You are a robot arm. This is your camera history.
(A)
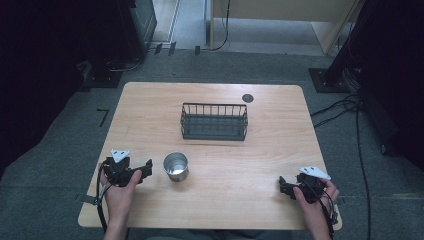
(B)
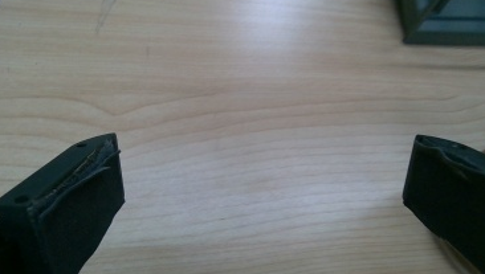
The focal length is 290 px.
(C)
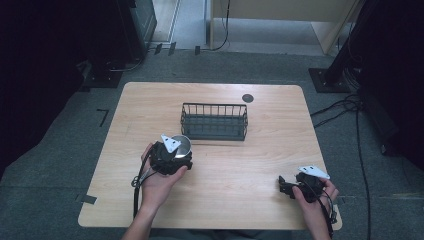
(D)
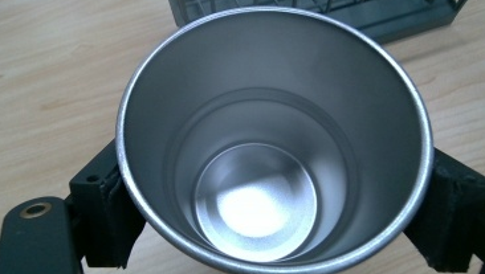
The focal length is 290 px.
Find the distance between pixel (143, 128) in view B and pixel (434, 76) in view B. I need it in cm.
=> 20.0
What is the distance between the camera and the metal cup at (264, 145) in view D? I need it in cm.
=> 13.4
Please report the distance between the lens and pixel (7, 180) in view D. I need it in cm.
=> 20.4
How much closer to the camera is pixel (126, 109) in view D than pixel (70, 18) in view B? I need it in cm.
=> 12.5
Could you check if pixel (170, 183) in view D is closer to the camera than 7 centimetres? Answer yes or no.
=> no
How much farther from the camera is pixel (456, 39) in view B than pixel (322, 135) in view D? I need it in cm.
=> 11.2
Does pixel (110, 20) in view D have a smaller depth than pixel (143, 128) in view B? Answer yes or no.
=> no
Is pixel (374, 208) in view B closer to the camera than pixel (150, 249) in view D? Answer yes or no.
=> yes
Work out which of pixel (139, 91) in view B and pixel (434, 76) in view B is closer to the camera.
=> pixel (139, 91) in view B
